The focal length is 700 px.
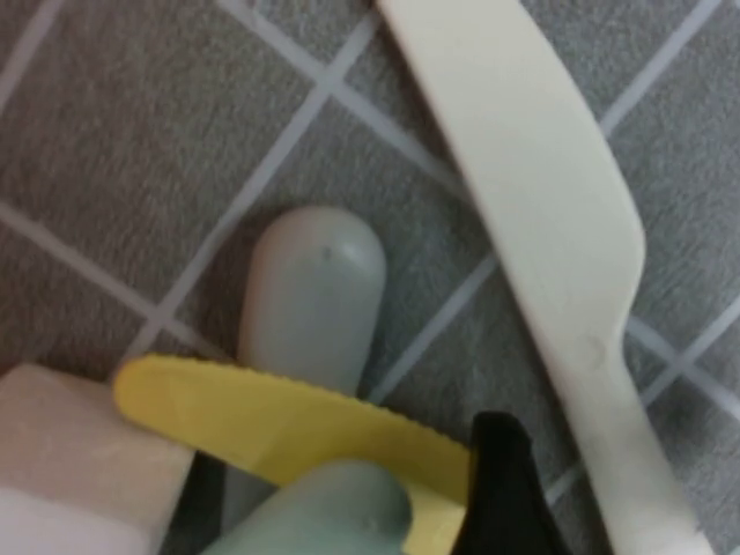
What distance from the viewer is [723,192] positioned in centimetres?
11.8

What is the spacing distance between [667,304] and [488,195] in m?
0.039

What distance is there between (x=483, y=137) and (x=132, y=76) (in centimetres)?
5.7

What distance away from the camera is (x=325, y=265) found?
0.358ft

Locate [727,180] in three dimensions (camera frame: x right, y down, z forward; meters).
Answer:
(0.060, -0.018, 0.118)

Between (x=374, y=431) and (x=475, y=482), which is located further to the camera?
(x=374, y=431)

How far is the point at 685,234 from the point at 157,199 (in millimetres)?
89

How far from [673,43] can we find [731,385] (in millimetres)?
62

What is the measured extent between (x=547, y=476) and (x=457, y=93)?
0.241 ft

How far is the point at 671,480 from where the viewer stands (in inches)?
5.01

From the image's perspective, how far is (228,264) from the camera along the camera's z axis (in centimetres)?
12.1

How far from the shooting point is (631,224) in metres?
0.115

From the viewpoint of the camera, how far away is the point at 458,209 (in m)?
0.118

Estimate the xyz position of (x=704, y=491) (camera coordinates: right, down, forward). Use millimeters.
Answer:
(65, 39, 135)

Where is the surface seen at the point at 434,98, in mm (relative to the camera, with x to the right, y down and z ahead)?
(11, -30, 110)

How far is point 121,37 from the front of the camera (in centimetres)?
11.0

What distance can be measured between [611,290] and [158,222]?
7.7cm

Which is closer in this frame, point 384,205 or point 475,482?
point 475,482

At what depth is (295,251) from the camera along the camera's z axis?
10.9cm

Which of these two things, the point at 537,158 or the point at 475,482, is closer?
the point at 475,482

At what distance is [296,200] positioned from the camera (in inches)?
4.63
